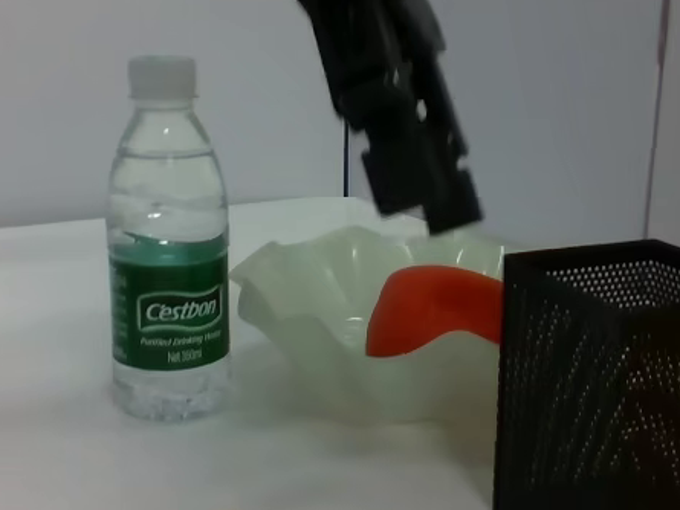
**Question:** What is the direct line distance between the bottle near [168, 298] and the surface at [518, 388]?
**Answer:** about 17.3 cm

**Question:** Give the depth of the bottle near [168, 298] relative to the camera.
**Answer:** about 43.7 cm

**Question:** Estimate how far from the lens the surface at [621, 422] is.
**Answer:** about 30.5 cm

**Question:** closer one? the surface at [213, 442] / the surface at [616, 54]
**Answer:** the surface at [213, 442]

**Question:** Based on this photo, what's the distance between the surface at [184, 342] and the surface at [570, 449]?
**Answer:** about 19.5 cm

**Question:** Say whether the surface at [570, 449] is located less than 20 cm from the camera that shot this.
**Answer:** no

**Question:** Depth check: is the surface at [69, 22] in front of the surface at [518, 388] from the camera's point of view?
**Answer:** no

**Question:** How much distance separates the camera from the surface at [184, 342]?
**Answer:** about 44.5 cm

